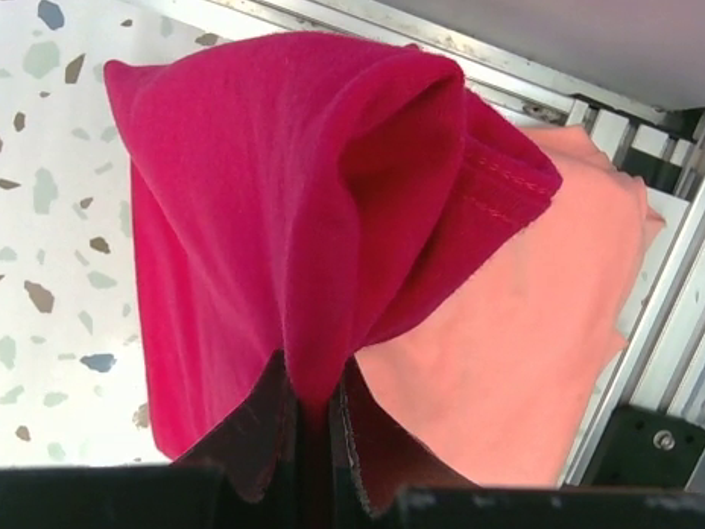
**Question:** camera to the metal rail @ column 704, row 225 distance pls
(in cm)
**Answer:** 39.3 centimeters

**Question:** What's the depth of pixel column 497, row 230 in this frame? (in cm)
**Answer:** 13.8 centimeters

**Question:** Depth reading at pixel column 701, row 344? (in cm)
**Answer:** 40.9 centimeters

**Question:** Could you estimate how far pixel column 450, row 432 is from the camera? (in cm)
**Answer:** 36.5 centimeters

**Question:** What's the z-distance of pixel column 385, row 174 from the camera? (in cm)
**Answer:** 12.6 centimeters

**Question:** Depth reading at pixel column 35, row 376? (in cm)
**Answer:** 35.5 centimeters

